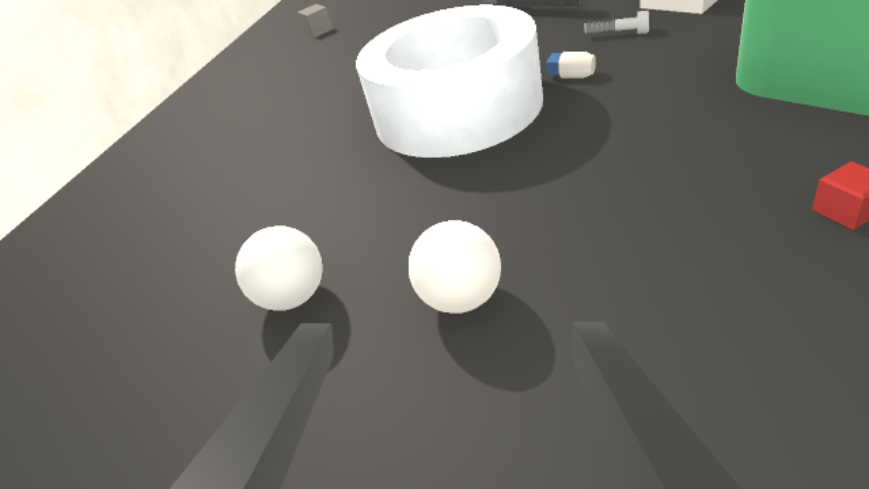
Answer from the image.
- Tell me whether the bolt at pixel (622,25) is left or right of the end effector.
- I'd say right.
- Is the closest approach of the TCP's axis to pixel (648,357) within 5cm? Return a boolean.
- False
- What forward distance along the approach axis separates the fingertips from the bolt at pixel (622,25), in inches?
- About 13.1in along the axis.
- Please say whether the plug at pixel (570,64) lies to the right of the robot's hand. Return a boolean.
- True
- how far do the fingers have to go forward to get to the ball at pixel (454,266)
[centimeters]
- Roughly 9.9cm ahead of the tips.
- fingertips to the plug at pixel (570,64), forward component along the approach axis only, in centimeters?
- 28.5cm more.
